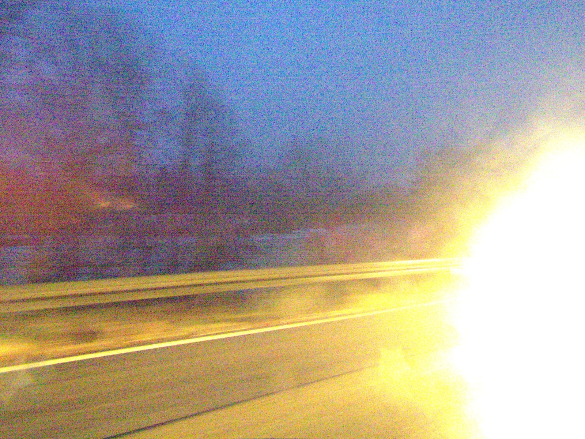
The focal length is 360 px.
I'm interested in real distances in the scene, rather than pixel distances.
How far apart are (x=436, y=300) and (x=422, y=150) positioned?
2142 inches

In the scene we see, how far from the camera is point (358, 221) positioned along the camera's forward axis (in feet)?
162

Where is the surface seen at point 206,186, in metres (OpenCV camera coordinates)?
(-9.10, -3.36, 37.78)

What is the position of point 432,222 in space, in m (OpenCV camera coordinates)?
(7.23, 0.16, 18.99)

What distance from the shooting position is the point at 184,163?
30.1 m

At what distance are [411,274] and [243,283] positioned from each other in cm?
576

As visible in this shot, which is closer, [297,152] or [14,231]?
[14,231]

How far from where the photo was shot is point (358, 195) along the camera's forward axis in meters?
49.2

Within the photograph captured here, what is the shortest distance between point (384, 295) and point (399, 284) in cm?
188

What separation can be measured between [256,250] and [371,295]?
36492 mm

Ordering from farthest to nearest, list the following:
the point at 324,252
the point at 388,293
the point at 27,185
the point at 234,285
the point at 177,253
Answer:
1. the point at 324,252
2. the point at 177,253
3. the point at 27,185
4. the point at 388,293
5. the point at 234,285

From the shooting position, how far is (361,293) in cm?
760

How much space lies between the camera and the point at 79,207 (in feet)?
82.6

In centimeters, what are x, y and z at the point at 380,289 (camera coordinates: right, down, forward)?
(190, 146, 791)

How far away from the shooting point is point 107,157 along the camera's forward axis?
19193 millimetres

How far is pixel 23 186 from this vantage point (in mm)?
21438

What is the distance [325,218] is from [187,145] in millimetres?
13494

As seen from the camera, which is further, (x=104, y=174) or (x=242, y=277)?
(x=104, y=174)

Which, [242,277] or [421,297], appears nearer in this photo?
[242,277]

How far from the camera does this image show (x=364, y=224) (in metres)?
49.0

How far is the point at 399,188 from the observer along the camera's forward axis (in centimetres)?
2183

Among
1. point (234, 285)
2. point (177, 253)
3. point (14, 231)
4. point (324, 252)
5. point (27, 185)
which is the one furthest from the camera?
point (324, 252)

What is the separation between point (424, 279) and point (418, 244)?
5320 millimetres
